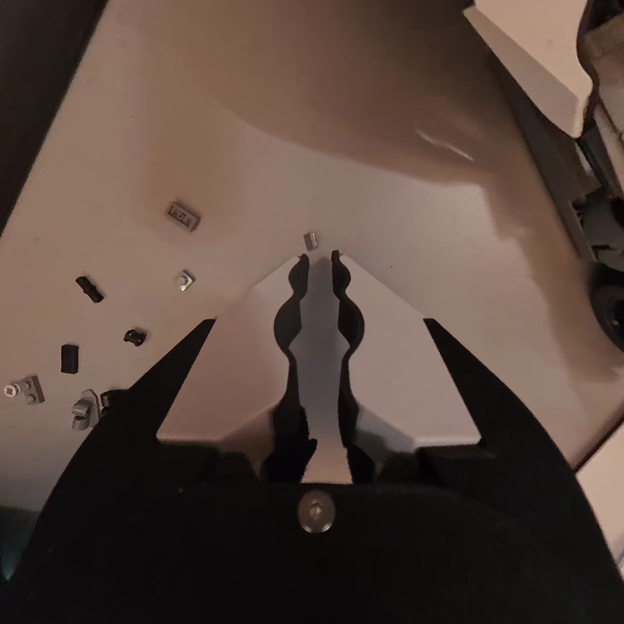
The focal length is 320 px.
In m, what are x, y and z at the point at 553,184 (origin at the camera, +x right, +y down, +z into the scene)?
(0.107, -0.057, 0.136)

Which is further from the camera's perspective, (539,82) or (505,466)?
(539,82)

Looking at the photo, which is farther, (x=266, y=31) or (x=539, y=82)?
(x=266, y=31)

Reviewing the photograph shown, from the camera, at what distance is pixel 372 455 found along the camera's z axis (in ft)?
0.255

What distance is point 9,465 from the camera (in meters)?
0.212

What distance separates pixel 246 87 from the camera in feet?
0.494

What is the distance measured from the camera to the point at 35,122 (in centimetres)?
16.1

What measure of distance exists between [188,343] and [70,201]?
0.147 m

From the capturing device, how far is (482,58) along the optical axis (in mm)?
136

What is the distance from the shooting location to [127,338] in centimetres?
17.9

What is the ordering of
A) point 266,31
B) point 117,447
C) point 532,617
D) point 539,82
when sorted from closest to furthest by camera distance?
point 532,617 < point 117,447 < point 539,82 < point 266,31

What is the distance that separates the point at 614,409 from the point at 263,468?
0.184 m

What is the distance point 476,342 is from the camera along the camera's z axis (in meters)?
0.163

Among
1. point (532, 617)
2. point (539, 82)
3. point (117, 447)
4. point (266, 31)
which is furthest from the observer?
point (266, 31)

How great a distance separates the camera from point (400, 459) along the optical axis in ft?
0.202

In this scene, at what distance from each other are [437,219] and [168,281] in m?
0.144

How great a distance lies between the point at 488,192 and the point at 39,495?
0.312 m

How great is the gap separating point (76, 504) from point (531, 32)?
0.141m

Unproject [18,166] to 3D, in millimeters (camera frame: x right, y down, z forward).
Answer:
(-153, -77, 168)

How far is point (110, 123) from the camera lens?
0.532 ft

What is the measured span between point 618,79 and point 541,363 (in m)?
0.121

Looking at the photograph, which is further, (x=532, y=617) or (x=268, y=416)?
(x=268, y=416)

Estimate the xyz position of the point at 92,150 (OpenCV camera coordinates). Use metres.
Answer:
(-0.115, -0.085, 0.166)
